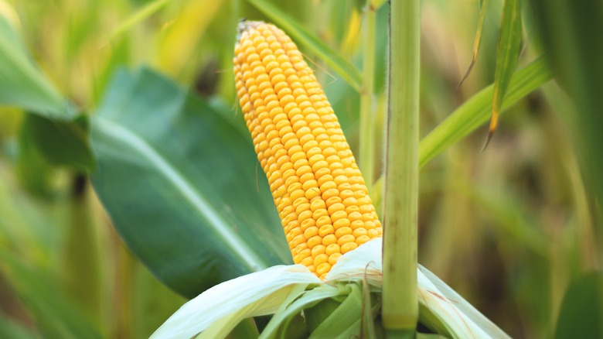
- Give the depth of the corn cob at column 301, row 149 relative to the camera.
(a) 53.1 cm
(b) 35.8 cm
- a
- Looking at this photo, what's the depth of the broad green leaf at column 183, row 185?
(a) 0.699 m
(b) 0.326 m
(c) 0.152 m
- a
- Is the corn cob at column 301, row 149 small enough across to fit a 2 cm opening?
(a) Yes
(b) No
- b
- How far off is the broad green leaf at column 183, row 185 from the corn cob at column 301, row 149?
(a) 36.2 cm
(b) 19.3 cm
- b
